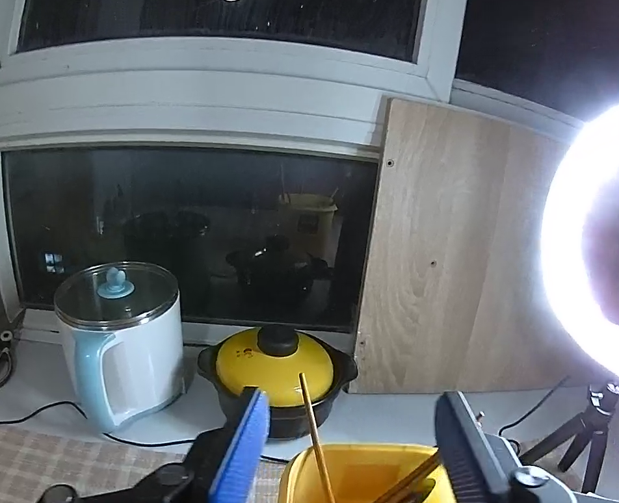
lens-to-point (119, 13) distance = 17.0in
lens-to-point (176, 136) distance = 19.3in
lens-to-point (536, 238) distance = 20.2in
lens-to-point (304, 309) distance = 25.5in
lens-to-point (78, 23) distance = 16.8in
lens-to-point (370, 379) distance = 21.6in
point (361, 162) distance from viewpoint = 22.3in
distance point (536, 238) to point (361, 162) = 10.9in
